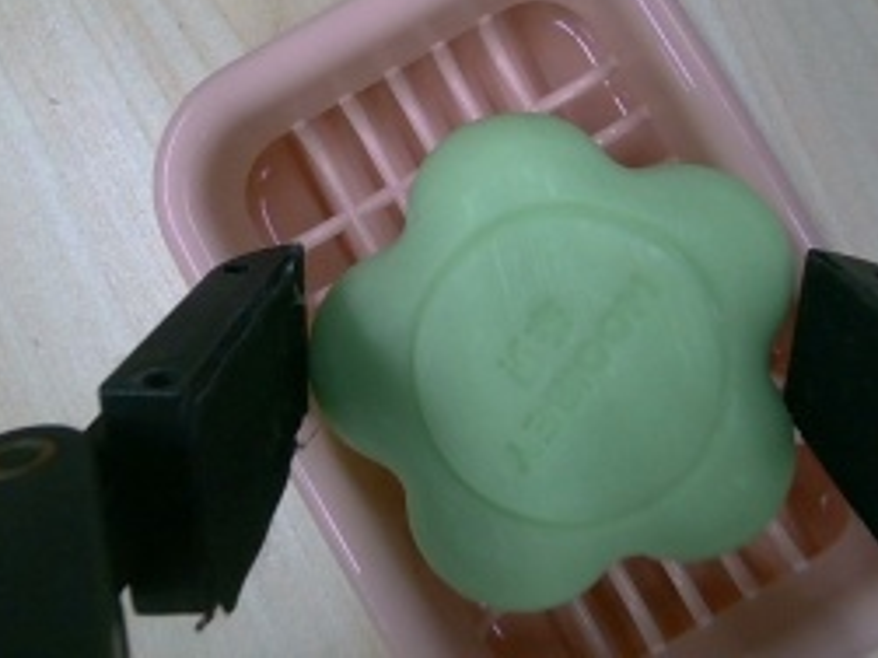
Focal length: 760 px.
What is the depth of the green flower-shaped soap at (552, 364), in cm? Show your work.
Physical span ≈ 6.1 cm
Opposite edges: (552, 120), (552, 603)
Span in pixels = 603 − 120 = 483 px
Distance = focal length × physical span ÷ span in pixels = 760 × 6.1 ÷ 483 = 9.6 cm
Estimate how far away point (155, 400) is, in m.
0.063
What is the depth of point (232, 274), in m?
0.085
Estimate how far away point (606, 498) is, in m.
0.091
